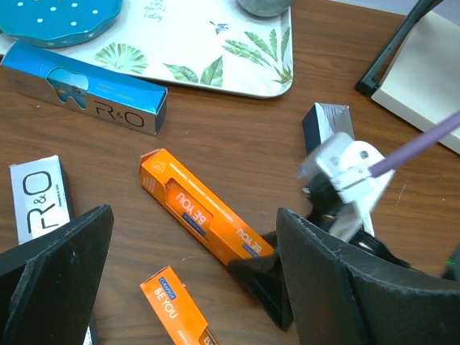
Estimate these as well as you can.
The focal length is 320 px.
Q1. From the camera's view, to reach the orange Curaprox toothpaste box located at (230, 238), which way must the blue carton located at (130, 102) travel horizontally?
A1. right

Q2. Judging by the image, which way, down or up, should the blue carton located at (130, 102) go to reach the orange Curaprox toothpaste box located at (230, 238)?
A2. down

